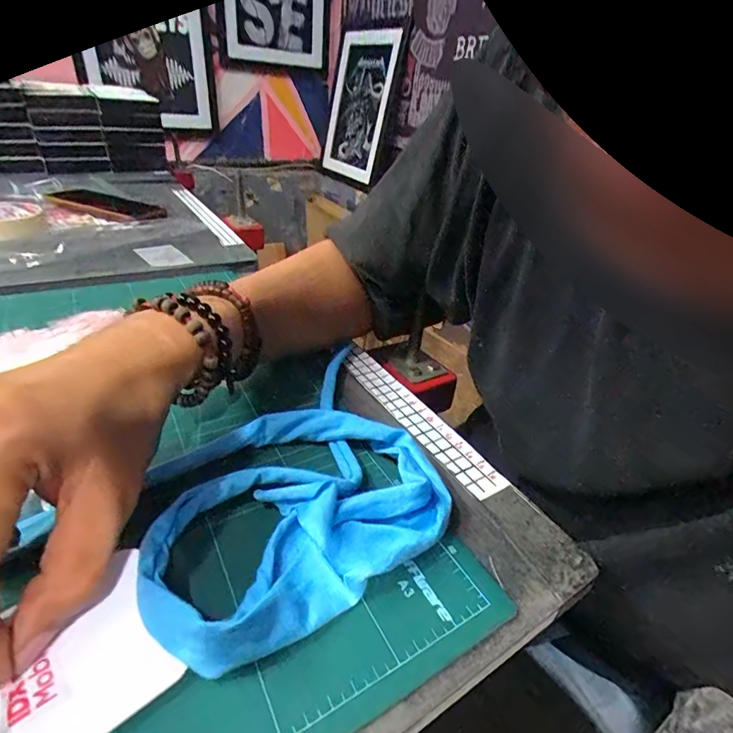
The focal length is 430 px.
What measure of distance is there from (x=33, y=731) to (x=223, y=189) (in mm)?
1801

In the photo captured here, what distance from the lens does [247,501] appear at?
0.753 feet

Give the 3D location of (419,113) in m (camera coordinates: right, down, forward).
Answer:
(0.171, -0.827, 1.393)

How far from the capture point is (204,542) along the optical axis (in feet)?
0.687

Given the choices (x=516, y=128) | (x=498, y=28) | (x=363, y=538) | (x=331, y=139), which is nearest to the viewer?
(x=363, y=538)

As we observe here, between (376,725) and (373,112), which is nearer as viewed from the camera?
(376,725)

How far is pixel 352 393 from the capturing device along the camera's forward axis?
0.328 metres

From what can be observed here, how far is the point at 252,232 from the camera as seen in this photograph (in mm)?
748

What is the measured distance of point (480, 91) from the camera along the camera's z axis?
123.3 centimetres

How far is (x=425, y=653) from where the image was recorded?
176 mm

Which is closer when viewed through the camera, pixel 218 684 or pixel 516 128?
pixel 218 684

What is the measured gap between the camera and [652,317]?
52.20 inches

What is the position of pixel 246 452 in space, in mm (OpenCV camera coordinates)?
(-73, 52, 258)

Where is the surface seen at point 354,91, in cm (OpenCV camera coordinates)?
(-4.4, -103.2, 160.4)

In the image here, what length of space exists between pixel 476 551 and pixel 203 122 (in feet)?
5.894

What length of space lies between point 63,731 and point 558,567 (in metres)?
0.213

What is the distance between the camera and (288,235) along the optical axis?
197.5 cm

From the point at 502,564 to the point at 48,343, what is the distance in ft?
1.208

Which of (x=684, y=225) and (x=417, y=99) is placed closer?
(x=684, y=225)

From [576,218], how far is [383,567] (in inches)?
59.09

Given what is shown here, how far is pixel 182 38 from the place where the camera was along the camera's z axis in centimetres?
141.0

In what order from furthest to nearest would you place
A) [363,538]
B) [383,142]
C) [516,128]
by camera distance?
1. [383,142]
2. [516,128]
3. [363,538]

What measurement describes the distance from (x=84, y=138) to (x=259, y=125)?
1082 millimetres
